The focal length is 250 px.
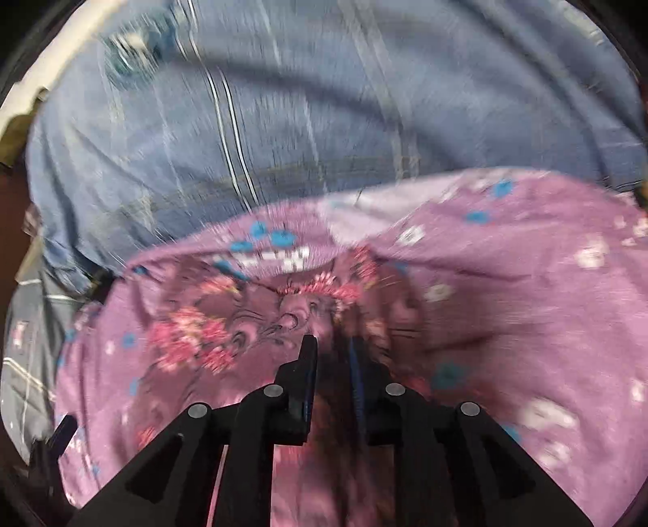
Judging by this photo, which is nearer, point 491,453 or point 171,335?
point 491,453

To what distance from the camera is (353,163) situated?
0.660 ft

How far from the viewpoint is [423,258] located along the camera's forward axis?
6.84 inches

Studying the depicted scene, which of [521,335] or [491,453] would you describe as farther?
[521,335]

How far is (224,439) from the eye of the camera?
0.207 feet

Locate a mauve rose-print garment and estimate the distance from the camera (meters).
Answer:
(250, 324), 0.164 meters

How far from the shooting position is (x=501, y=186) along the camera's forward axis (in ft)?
0.550

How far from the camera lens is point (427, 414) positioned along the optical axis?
0.211 ft

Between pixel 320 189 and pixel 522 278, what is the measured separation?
0.613ft

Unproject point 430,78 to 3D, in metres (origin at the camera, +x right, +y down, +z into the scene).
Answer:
(0.083, -0.163, 0.142)

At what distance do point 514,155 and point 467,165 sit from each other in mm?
54

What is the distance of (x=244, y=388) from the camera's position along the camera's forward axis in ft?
0.440

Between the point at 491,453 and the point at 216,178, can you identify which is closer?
the point at 491,453

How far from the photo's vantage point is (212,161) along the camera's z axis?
20.7 cm

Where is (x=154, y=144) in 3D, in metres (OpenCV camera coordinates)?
(-0.192, -0.146, 0.194)

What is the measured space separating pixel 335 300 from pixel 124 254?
34.4 cm

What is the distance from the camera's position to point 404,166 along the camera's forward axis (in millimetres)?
197

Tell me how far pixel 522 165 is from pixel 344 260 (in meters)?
0.200
